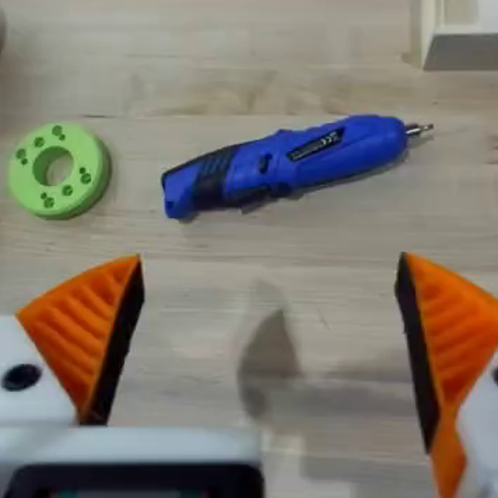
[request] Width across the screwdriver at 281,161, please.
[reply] Close to 5.2 cm.
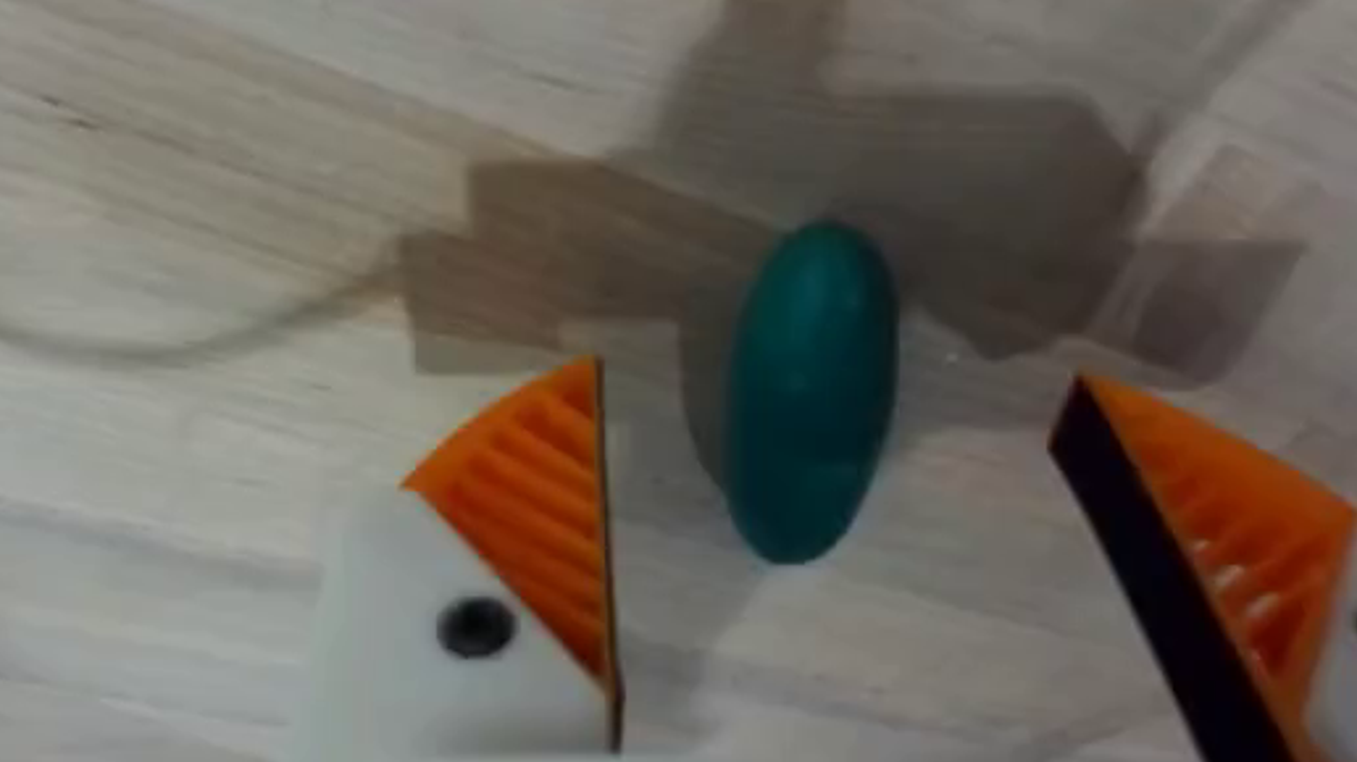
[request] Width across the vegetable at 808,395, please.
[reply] Close to 3.0 cm.
